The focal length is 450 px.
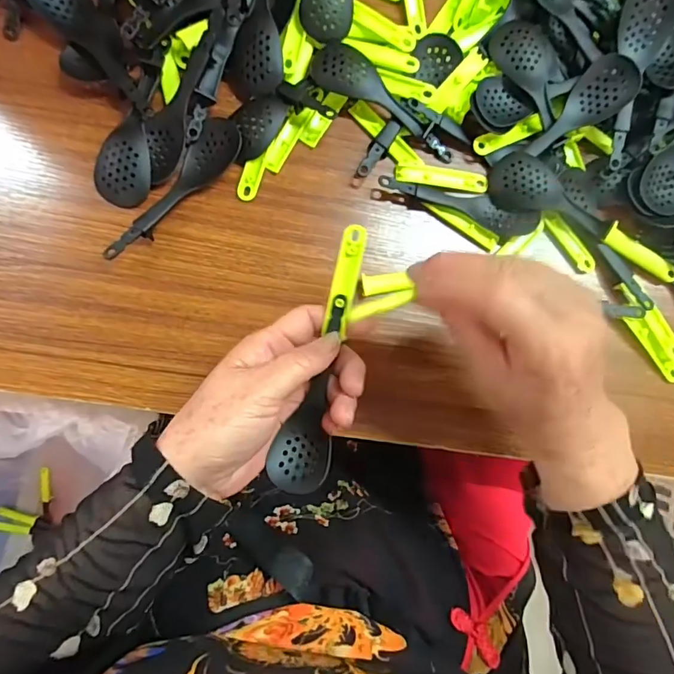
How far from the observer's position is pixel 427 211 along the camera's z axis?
0.359 metres

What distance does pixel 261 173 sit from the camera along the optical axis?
1.134ft

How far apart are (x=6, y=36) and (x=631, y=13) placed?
0.469 m

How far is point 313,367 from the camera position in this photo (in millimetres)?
278

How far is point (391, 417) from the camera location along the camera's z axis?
1.162 ft

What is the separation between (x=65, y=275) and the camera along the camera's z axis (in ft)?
1.103

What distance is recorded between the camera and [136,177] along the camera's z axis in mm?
332

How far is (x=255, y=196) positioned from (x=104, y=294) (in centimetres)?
13.1

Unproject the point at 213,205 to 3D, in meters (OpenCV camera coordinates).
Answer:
(-0.093, -0.100, 0.347)

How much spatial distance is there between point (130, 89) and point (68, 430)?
37.3 centimetres

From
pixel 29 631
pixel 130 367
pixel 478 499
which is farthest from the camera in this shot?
pixel 478 499

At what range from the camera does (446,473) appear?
1.415ft

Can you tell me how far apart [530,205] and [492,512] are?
27.5 centimetres

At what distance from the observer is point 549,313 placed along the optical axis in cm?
21.7

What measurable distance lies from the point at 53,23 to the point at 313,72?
0.625 ft

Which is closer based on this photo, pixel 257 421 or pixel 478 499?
pixel 257 421

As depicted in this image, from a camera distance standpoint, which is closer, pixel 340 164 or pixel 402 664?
pixel 402 664

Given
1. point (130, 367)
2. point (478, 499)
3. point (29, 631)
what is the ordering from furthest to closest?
1. point (478, 499)
2. point (130, 367)
3. point (29, 631)

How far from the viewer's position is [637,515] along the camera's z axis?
261 millimetres

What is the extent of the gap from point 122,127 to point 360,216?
0.183 m

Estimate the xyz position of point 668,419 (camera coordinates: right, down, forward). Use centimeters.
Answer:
(27.7, 6.8, 36.9)

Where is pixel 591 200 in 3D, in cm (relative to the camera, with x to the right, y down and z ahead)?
(21.2, -11.4, 36.8)

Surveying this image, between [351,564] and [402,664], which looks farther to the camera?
[351,564]
